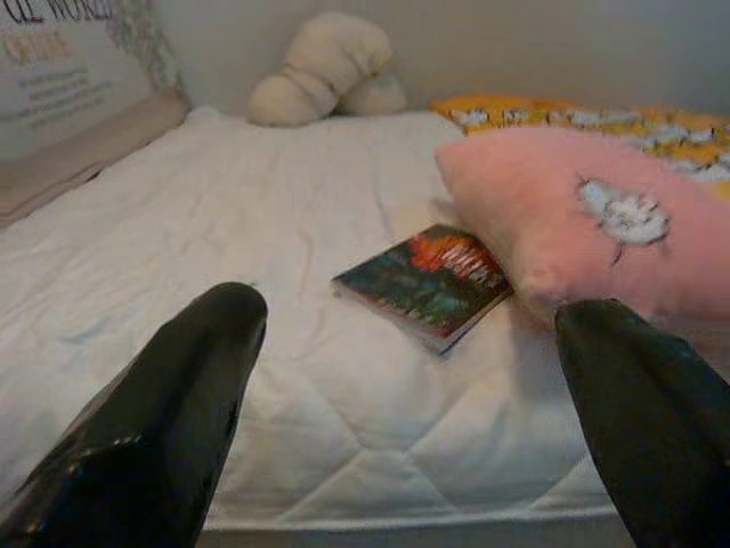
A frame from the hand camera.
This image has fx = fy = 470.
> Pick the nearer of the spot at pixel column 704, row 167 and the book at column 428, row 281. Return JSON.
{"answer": "book at column 428, row 281"}
